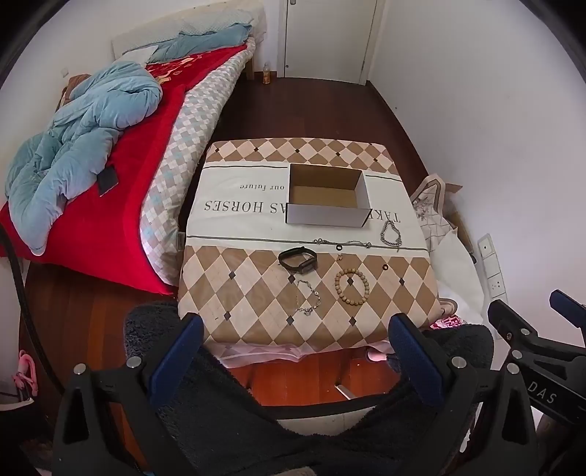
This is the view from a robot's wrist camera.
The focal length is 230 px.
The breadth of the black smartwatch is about 0.073m.
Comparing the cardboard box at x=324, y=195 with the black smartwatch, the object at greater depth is the cardboard box.
